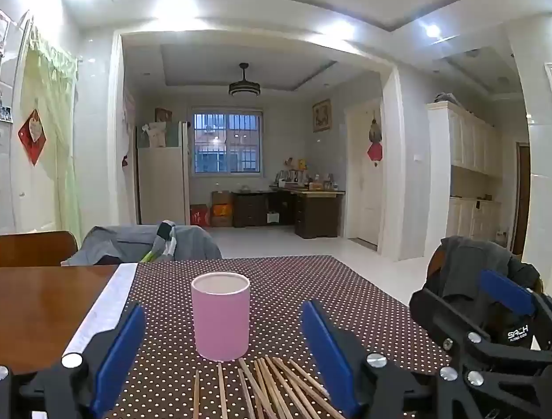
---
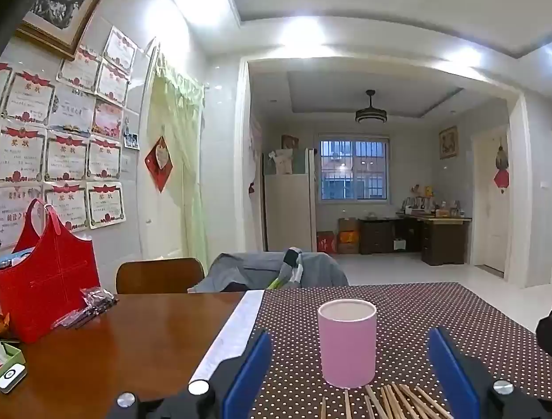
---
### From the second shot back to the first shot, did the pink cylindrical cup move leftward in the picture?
yes

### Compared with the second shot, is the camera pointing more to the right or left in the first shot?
right

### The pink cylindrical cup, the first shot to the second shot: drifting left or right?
right

